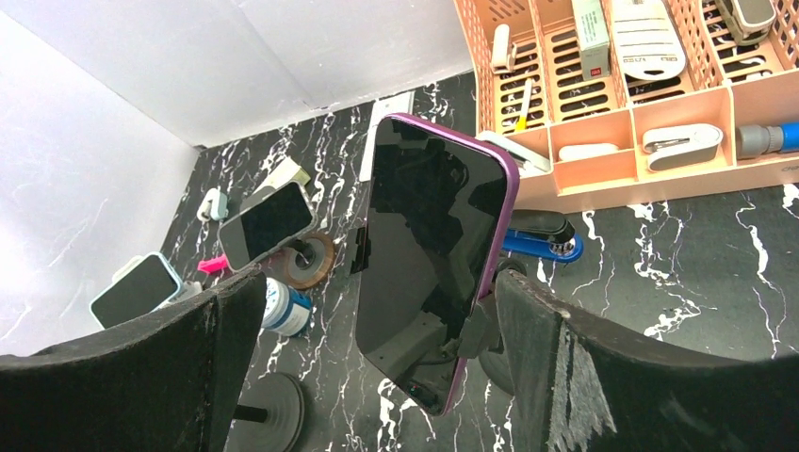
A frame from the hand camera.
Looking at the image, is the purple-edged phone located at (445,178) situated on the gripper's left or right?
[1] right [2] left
1
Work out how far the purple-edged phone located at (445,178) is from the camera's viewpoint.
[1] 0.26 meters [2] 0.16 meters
2
